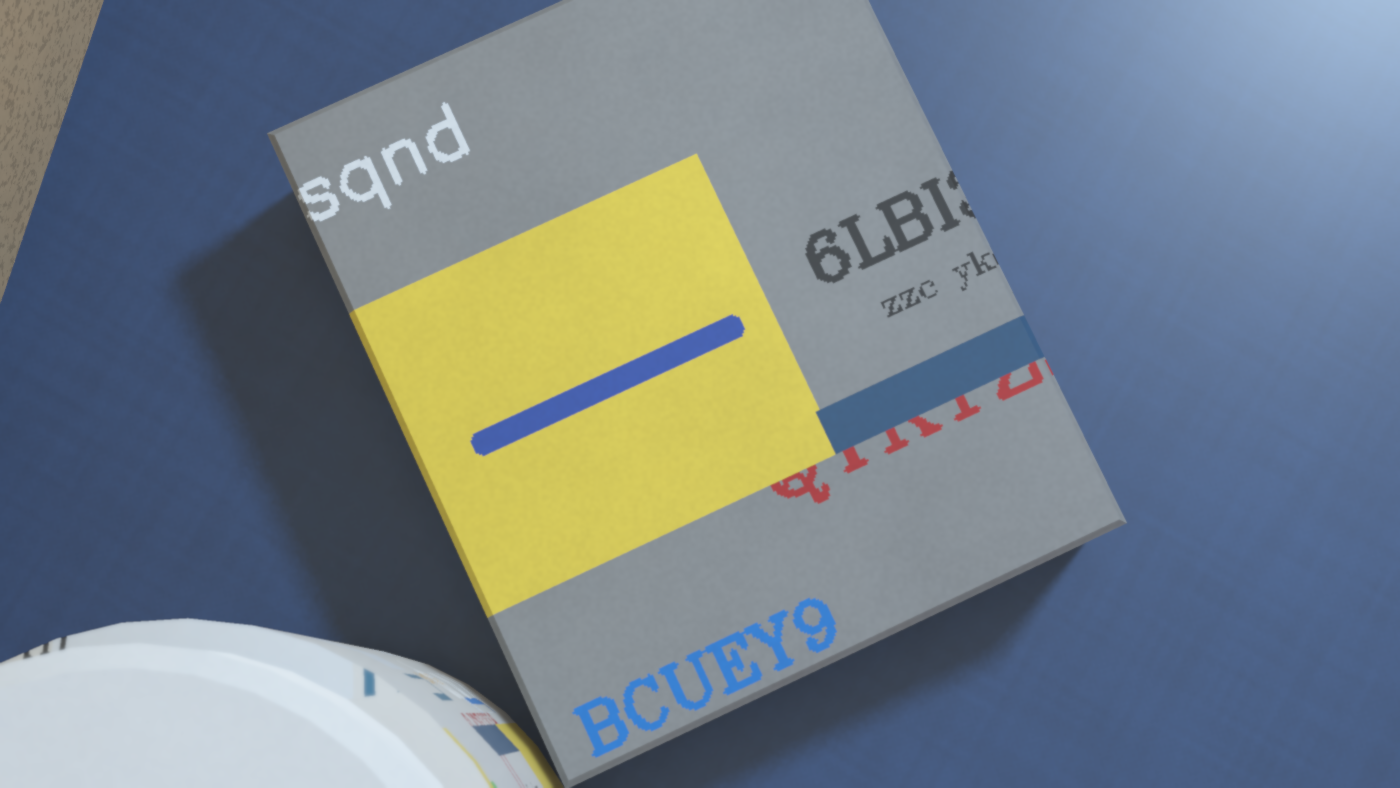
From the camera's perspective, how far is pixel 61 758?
183mm

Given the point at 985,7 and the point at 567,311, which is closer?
the point at 567,311

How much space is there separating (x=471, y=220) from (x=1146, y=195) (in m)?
0.092

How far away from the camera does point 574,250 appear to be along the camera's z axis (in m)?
0.279

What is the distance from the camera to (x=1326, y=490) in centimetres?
30.3

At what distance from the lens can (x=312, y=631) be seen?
0.984 feet

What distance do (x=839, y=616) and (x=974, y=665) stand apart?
0.112ft

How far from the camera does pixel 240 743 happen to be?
18.3 centimetres

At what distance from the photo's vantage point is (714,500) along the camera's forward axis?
27.5cm

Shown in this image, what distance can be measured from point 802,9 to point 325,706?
0.129 metres

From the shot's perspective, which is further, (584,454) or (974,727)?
(974,727)

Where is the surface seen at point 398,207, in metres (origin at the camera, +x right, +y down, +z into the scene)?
(-0.037, -0.023, 0.280)

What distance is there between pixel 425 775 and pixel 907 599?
95 millimetres

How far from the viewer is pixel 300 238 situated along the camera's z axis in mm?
307

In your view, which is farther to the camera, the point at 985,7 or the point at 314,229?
the point at 985,7

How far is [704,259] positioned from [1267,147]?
0.083m

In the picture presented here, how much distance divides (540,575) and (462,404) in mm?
23

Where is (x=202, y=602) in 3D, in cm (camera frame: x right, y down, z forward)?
(-6.5, 2.7, 30.0)

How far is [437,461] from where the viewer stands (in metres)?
0.275

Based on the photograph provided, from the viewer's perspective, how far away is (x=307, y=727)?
0.602 ft

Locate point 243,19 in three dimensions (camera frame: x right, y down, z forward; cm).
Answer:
(-6.2, -5.1, 31.1)
